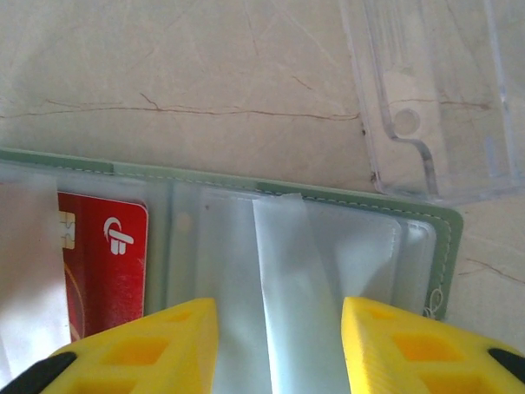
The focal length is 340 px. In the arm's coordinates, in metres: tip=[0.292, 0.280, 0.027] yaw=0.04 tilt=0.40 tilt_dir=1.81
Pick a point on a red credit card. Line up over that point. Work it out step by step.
Red credit card: at (108, 264)
Going straight down, the gripper lands at: (281, 304)
Offset right in the image ≈ -0.051 m
Offset up in the image ≈ 0.013 m
Image right, in the arm's axes = (cos(yaw), sin(yaw)) = (cos(0.04), sin(0.04)) = (0.999, 0.040)
Image up, in the arm's axes = (-sin(yaw), cos(yaw)) = (-0.040, 0.999)
Move = offset right × image right + offset up × image up = -0.051 × (0.999, 0.040) + 0.013 × (-0.040, 0.999) = (-0.051, 0.011) m
Target = tip + move = (0.292, 0.280) + (-0.051, 0.011) = (0.241, 0.291) m
Length of the move = √((-0.051)² + 0.011²) = 0.052 m
Lined up already (within 0.02 m)? 0.052 ≥ 0.02, so no
